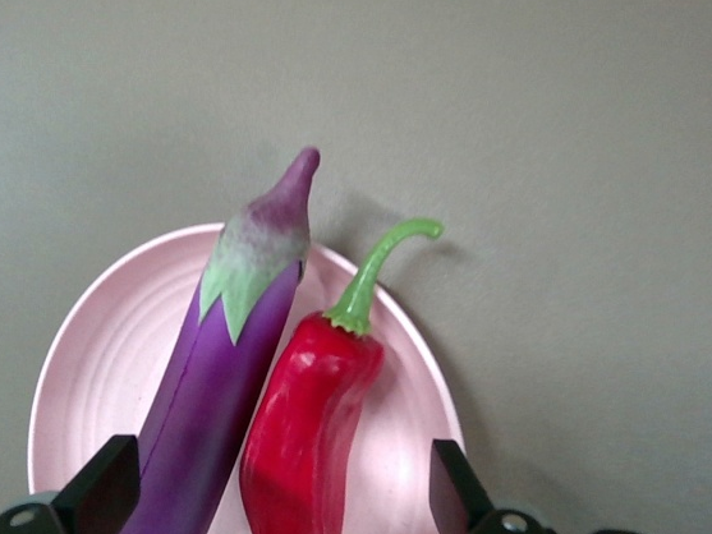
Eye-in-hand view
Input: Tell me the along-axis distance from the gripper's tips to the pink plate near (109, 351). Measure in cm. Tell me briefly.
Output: The pink plate: 7.5 centimetres.
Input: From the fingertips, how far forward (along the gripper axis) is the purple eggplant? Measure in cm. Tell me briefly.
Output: Looks like 0.8 centimetres.
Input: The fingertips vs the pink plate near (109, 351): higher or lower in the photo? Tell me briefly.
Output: In the photo, the fingertips appear lower than the pink plate near (109, 351).
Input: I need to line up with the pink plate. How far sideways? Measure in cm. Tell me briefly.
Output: Probably 8.9 centimetres to the left.
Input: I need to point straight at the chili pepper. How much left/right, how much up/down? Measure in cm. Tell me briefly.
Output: About 0.7 centimetres to the right and 0.9 centimetres up.
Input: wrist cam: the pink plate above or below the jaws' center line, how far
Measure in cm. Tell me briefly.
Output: About 2.1 centimetres up.
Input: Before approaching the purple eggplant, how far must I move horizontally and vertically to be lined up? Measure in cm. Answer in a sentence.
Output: Shift 2.1 centimetres to the left and 2.8 centimetres up.
